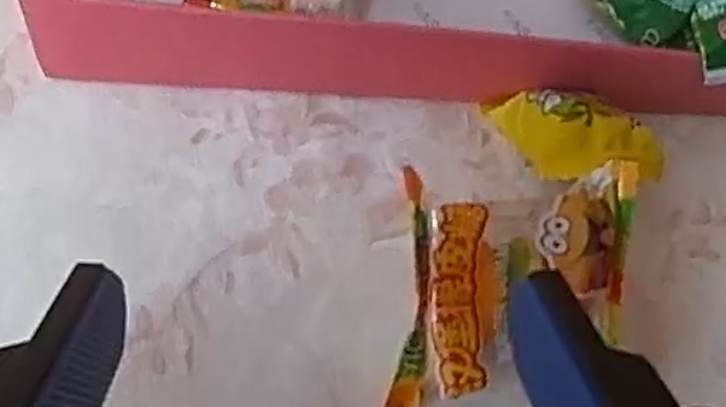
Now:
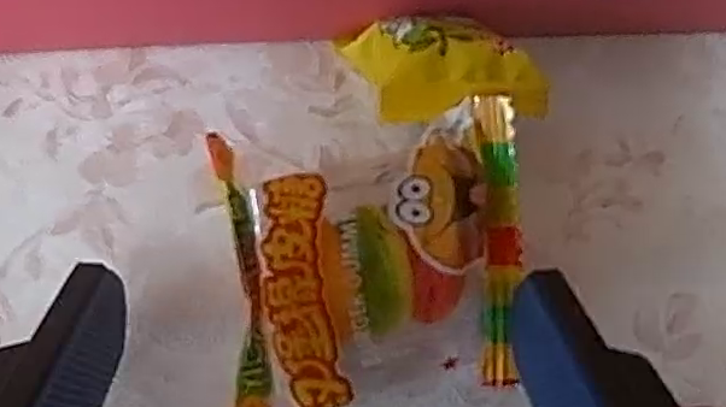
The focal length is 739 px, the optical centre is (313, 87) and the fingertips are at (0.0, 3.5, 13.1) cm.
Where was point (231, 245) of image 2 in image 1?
[412, 255]
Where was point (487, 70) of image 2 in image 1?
[622, 140]
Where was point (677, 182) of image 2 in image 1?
out of view
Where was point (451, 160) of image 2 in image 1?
[590, 208]
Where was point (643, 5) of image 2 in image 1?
out of view
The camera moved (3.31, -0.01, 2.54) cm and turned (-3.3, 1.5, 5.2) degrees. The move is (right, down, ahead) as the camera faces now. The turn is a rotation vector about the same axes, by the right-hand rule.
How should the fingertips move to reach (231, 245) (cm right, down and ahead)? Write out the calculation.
Same point in image 1: (412, 255)
Lens distortion: small
With the camera's turn undone = (412, 255) rotated by (3.3, -1.5, -5.2) degrees = (404, 202)
Disparity in x = 404 − 231 = 173 px
Pixels from centre = 404 − 313 = 91 px
Depth = (focal length × move right − pixels from centre × move ahead) / disparity = (739 × 3.31 − 91 × 2.54) / 173 = (2446.09 − 231.14) / 173 = 2214.95 / 173 = 12.8 cm
Right of the camera = (x − centre x) × depth / focal length = (231 − 313) × 12.8 / 739 = -1.4 cm
Down from the camera = (y − centre y) × depth / focal length = (245 − 87) × 12.8 / 739 = 2.7 cm
Offset = (right, down, depth) − fingertips = (-1.4, 2.7, 12.8) − (0.0, 3.5, 13.1) = (-1.4, -0.8, -0.3) cm
Between the fingers? yes
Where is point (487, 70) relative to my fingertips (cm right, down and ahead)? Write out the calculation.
Same point in image 1: (622, 140)
Lens distortion: too large to triangulate
Depth by eye ≈ 12.8 cm
Right of the camera = (x − centre x) × depth / focal length = (487 − 313) × 12.8 / 739 = 3.0 cm
Down from the camera = (y − centre y) × depth / focal length = (70 − 87) × 12.8 / 739 = -0.3 cm
Offset = (right, down, depth) − fingertips = (3.0, -0.3, 12.8) − (0.0, 3.5, 13.1) = (3.0, -3.8, -0.3) cm
Between the fingers? no
